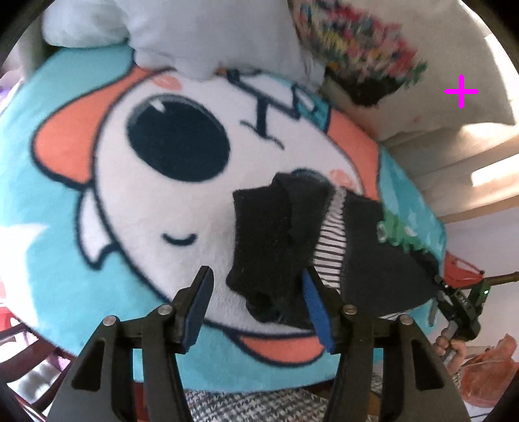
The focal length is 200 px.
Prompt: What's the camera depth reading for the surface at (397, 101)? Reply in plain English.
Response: Relative to the camera, the surface at (397, 101) sits at a depth of 0.179 m.

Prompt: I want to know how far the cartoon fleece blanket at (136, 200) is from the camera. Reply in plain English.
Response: From the viewpoint of this photo, the cartoon fleece blanket at (136, 200) is 0.132 m away.

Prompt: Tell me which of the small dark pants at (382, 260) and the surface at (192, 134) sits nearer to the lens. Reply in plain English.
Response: In this photo, of the small dark pants at (382, 260) and the surface at (192, 134), the one closer to the camera is the surface at (192, 134).

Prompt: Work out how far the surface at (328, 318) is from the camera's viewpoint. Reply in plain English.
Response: The distance from the camera to the surface at (328, 318) is 0.071 m.

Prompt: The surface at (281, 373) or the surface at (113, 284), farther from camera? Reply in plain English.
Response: Of the surface at (281, 373) and the surface at (113, 284), the more remote from the camera is the surface at (281, 373).

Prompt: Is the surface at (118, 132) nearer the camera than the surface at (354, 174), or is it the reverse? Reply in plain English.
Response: In the depth comparison of the surface at (118, 132) and the surface at (354, 174), the closer one is the surface at (118, 132).

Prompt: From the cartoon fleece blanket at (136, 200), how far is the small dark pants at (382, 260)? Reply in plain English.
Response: As the crow flies, the cartoon fleece blanket at (136, 200) to the small dark pants at (382, 260) is 0.292 m.

